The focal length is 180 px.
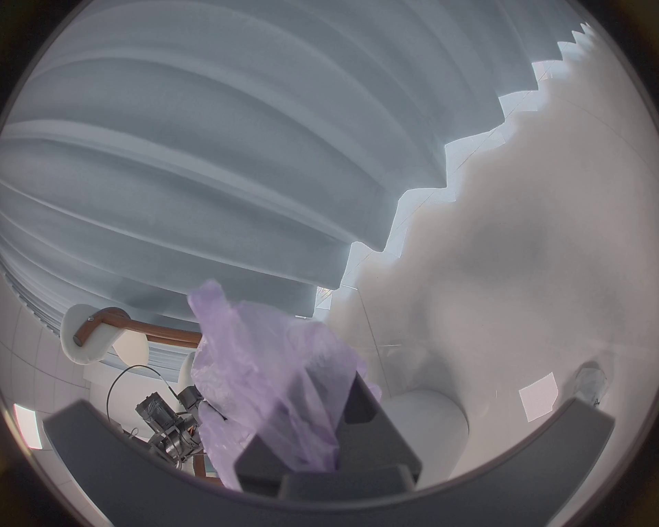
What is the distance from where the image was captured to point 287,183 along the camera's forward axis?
0.938 ft

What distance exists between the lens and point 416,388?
30.6cm

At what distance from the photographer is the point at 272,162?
0.866 feet

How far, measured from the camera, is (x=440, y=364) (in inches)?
11.23

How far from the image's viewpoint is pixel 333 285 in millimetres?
559

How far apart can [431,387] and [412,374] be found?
51mm

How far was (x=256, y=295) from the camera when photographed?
543 millimetres

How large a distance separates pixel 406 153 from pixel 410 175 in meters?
0.077

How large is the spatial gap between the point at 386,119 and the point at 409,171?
14.7 centimetres

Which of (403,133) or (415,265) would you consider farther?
(415,265)

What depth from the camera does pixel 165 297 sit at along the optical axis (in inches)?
18.89

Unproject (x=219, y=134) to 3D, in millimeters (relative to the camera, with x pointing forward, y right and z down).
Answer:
(209, -168, -200)

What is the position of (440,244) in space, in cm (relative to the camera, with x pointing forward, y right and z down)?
(35.1, 24.5, -4.4)

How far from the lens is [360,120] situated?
24.6 cm

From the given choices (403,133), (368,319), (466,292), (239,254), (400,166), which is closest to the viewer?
(403,133)

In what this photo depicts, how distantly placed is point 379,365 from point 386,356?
0.035 meters

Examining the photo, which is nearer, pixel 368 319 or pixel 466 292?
pixel 466 292

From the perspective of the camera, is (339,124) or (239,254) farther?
(239,254)

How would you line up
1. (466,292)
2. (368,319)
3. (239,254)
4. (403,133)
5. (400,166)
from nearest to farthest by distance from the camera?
1. (403,133)
2. (466,292)
3. (400,166)
4. (239,254)
5. (368,319)

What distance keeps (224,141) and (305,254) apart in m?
0.325

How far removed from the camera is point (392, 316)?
0.412 meters

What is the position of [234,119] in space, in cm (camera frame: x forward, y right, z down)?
(21.3, -15.0, -22.9)

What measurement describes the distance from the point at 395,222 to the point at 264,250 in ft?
1.179
